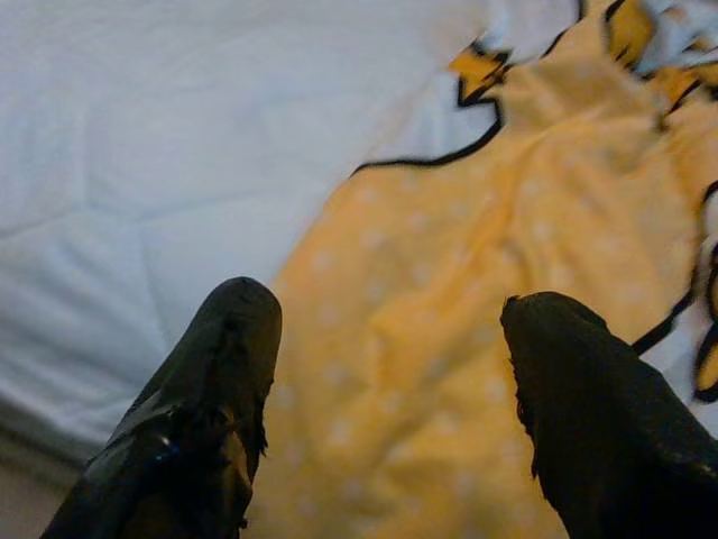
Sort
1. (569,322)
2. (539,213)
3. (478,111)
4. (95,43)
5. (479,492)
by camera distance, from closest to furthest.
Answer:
1. (569,322)
2. (479,492)
3. (539,213)
4. (478,111)
5. (95,43)

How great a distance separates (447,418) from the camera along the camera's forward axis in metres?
0.201

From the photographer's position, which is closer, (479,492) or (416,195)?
(479,492)

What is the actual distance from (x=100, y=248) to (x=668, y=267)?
0.952 feet

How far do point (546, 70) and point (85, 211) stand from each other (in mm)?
286

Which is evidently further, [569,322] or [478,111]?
[478,111]

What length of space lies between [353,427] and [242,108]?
0.228 meters

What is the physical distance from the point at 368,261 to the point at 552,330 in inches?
6.08

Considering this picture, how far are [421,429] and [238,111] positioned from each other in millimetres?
238

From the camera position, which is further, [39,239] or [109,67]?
[109,67]

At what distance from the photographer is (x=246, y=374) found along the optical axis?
7.6cm

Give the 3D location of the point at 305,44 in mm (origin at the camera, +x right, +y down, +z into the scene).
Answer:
(-46, -185, 384)

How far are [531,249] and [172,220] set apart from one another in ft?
0.629

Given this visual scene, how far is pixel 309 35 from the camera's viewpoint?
0.395 meters

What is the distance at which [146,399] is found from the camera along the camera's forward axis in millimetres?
65

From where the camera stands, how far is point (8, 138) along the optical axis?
0.282 metres

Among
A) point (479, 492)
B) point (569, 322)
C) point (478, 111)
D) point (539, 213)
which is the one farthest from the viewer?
point (478, 111)

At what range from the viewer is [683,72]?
31.2 cm

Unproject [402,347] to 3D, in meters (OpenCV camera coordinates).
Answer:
(0.020, 0.039, 0.215)

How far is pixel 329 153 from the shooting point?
0.294m

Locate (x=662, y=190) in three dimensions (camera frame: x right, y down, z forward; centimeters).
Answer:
(16.5, -4.0, 24.7)

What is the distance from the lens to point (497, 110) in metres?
0.287

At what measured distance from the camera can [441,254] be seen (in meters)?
0.236
